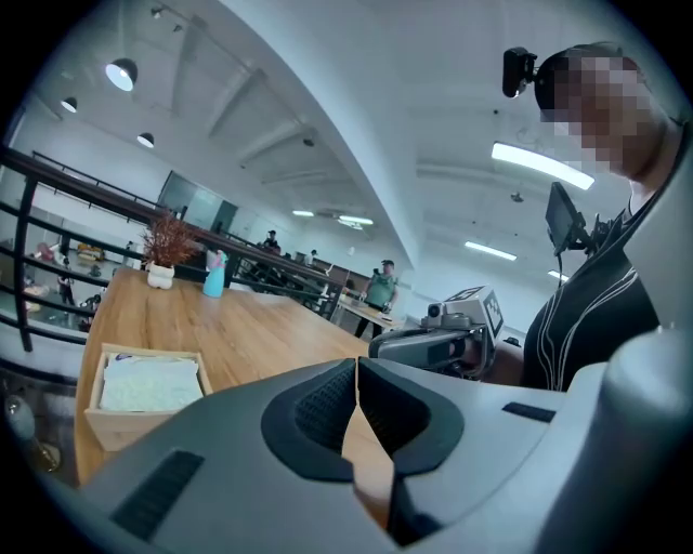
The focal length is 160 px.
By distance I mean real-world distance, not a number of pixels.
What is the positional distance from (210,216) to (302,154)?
4310 mm

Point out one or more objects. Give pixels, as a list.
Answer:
- holder [139, 393]

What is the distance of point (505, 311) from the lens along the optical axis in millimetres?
3675

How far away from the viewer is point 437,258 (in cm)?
493.4

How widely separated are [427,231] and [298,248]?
513.0 cm

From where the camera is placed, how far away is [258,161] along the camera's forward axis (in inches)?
170.95

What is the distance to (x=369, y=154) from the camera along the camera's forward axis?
1.59m

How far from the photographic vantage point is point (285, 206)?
248.35 inches

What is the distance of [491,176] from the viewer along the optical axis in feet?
6.62

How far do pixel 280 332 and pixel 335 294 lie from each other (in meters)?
1.44

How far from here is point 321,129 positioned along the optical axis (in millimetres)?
1150

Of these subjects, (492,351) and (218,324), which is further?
(218,324)

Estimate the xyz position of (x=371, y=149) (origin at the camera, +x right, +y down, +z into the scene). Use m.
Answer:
(0.203, -1.460, 1.601)

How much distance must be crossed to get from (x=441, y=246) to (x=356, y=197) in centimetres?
310.0

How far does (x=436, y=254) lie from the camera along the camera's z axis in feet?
16.30

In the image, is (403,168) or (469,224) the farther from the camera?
(469,224)

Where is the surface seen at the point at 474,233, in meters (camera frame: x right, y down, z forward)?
(3.266, -1.189, 3.793)

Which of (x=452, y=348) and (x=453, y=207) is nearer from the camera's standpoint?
(x=452, y=348)
